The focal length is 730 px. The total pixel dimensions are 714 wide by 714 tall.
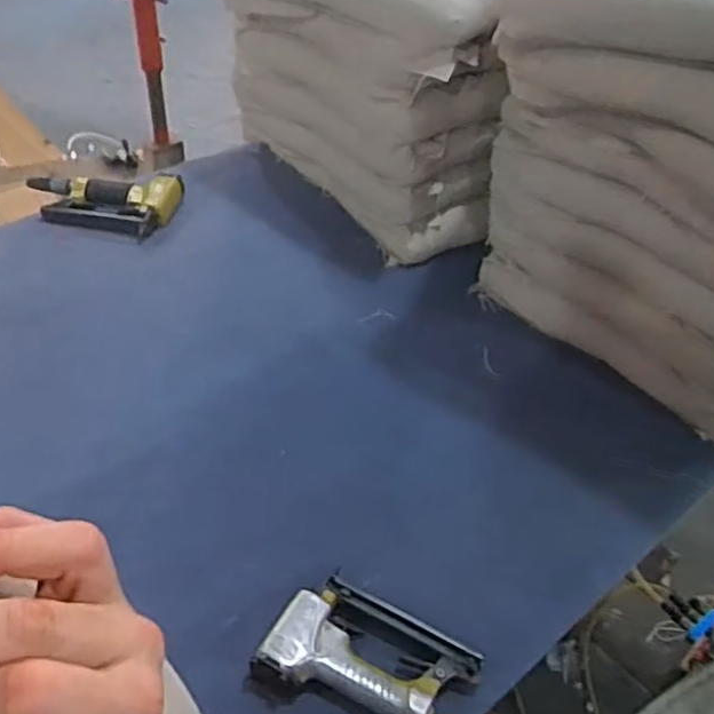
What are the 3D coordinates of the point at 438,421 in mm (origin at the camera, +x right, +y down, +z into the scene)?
(104, 83, 927)

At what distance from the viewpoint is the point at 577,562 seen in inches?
30.89

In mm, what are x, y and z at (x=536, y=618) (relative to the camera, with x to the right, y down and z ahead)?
(199, 290, 791)

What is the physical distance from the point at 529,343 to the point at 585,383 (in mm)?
102

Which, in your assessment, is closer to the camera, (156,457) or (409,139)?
(156,457)

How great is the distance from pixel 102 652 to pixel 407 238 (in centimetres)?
93.1

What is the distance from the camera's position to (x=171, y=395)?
0.907 metres

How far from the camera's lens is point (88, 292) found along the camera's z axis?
1053 millimetres

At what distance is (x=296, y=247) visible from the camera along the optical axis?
1.189 m

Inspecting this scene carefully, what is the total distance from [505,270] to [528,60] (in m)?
0.350

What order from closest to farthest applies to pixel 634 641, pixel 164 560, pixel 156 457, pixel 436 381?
pixel 164 560
pixel 156 457
pixel 436 381
pixel 634 641

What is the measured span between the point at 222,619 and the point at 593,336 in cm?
64.9

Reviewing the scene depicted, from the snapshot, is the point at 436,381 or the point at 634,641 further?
the point at 634,641

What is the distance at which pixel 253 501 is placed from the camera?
825 mm

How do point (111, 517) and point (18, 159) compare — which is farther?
point (18, 159)

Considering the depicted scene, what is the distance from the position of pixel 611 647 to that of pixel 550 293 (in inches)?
34.16

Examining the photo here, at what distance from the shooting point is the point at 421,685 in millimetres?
674

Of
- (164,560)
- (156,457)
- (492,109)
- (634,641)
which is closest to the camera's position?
(164,560)

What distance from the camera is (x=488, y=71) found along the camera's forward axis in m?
1.043

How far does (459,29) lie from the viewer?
36.12 inches

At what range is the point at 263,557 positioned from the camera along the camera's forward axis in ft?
2.542

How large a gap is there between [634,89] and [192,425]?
61.7 cm

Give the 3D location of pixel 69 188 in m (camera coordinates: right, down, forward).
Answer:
(-0.475, -0.277, 1.223)
